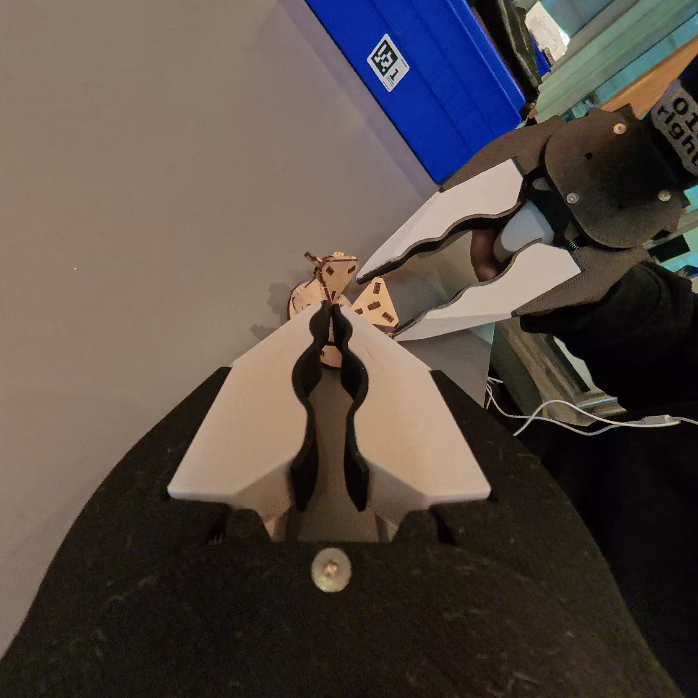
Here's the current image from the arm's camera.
camera proximity the blue bin near (405, 46) vs the plain grey table near (117, 120): the plain grey table
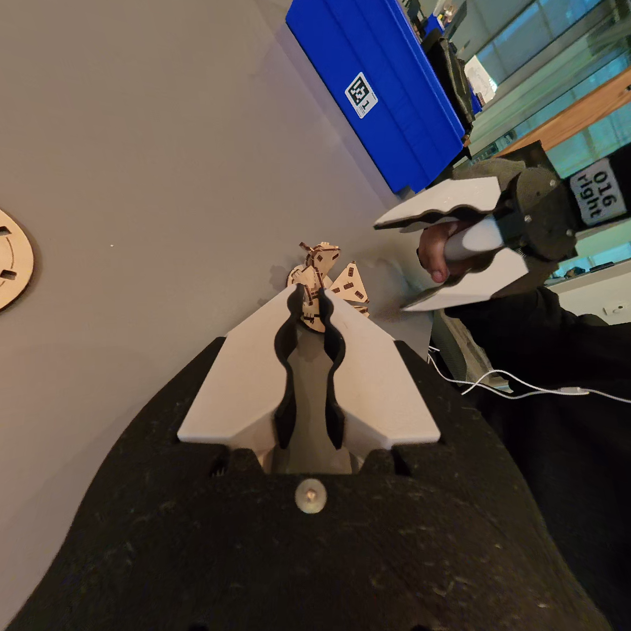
camera proximity the blue bin near (375, 85) vs the grey table near (136, 136): the grey table
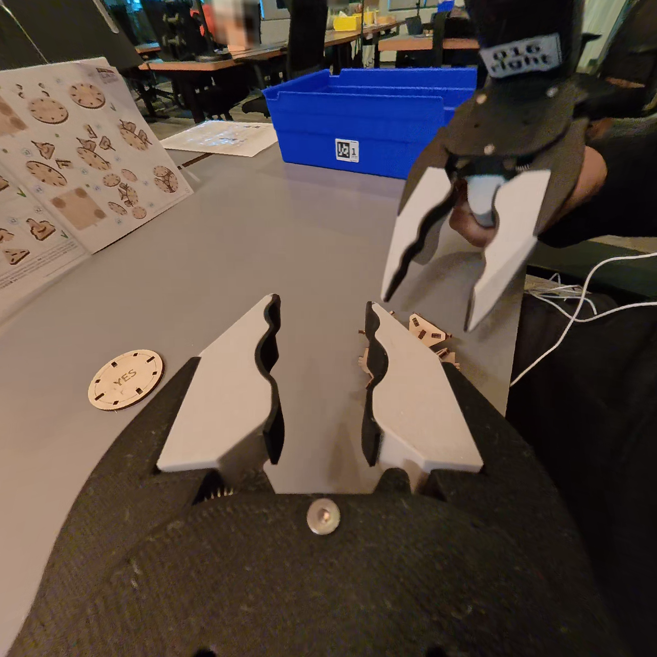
camera proximity the blue bin near (362, 117) vs the round wooden disc near (125, 379): the round wooden disc
